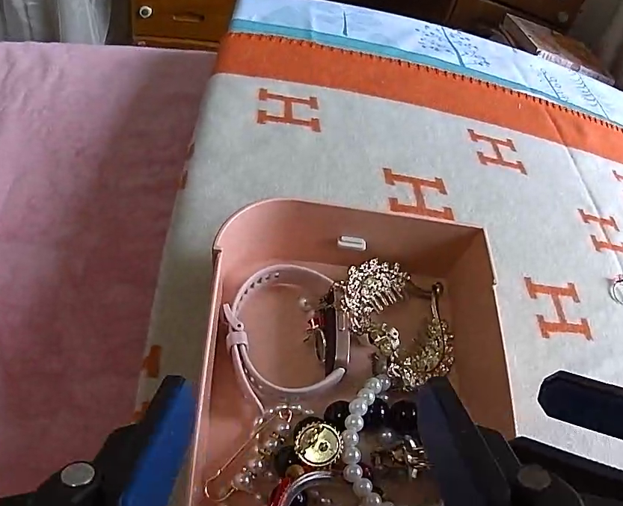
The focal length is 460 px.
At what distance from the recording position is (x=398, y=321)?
236 mm

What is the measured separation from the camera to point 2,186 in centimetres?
40.0

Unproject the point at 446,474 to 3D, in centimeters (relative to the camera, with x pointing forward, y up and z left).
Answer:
(8.7, -4.7, -2.9)

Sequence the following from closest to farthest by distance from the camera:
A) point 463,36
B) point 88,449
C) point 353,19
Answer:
1. point 88,449
2. point 353,19
3. point 463,36

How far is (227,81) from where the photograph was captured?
0.342 meters

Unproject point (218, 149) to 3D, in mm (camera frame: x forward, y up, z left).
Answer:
(295, 69, 61)

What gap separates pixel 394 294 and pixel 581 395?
11.7 cm

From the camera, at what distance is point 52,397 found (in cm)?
29.6

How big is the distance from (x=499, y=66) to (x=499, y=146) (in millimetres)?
171

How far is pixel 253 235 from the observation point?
21.6 cm

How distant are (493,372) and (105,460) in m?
0.168

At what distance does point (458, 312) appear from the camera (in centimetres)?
23.8

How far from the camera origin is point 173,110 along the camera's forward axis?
0.500 metres

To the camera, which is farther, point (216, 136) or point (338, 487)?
point (216, 136)

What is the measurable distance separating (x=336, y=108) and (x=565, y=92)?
1.081 feet

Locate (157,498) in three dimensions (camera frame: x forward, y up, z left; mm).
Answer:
(78, -49, 30)

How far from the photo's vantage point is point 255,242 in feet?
0.720

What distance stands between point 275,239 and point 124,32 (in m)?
1.261

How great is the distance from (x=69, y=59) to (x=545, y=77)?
625mm

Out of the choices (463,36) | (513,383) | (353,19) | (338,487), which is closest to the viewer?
(338,487)

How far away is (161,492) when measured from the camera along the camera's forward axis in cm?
8.1

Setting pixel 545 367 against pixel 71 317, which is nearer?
pixel 545 367

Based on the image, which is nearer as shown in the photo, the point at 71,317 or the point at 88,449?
the point at 88,449
